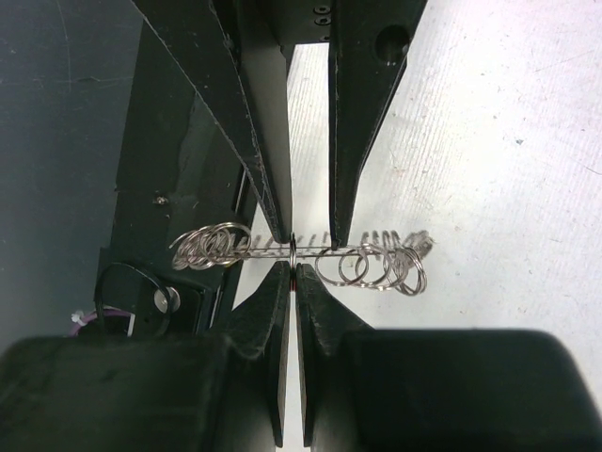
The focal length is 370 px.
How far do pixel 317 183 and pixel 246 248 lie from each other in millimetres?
97

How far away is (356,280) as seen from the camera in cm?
36.5

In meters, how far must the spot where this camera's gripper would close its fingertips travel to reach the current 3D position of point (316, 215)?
0.221

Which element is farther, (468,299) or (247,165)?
(468,299)

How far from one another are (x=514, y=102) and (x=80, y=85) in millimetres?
433

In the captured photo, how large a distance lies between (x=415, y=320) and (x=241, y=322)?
0.314 meters

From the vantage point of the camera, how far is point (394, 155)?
1.145 ft

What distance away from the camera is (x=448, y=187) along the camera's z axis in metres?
0.345

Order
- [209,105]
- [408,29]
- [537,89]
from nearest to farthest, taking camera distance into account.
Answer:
[408,29] → [209,105] → [537,89]

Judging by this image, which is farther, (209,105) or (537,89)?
(537,89)

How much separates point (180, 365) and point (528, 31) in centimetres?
39.9

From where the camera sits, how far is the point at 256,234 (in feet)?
1.244

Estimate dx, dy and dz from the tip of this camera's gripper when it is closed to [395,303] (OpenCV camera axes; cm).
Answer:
(9.8, 5.9, 21.6)

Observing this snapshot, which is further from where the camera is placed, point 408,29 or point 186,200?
point 186,200

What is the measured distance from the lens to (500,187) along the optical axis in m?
0.337

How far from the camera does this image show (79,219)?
0.411m

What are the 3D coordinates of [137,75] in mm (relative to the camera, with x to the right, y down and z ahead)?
(-166, -153, 379)

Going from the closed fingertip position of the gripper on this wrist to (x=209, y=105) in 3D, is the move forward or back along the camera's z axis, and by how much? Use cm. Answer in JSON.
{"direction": "back", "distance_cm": 4.7}

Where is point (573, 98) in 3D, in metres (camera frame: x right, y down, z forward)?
(0.239, -0.110, 0.319)

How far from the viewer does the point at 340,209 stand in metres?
0.127

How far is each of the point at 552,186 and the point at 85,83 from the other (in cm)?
47.4

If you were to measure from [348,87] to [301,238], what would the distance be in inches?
11.13

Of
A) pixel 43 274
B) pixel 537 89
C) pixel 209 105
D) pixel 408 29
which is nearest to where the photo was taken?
pixel 408 29

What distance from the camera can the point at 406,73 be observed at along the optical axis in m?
0.339

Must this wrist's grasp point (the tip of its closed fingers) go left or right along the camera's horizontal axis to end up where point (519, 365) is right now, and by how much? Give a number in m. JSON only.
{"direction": "right", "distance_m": 0.022}

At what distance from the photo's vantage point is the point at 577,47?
0.314m

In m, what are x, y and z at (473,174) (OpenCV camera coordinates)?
(0.161, -0.046, 0.340)
